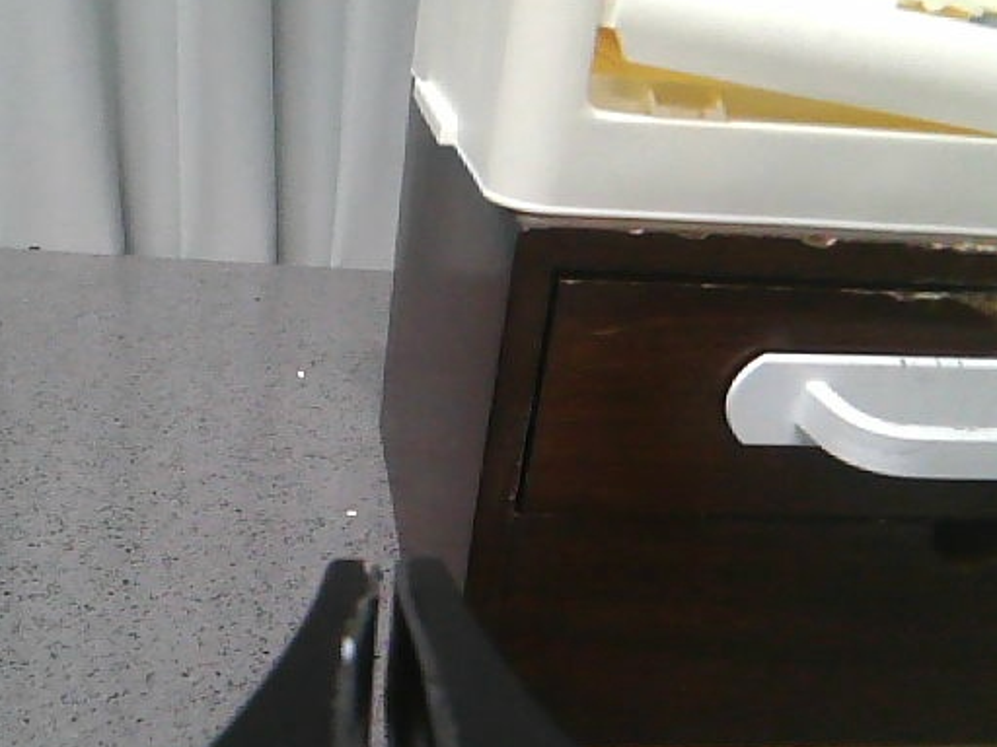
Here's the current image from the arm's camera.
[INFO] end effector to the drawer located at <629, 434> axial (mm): 162
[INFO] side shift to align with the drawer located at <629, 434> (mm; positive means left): -74
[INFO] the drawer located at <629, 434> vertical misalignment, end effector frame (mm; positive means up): -51
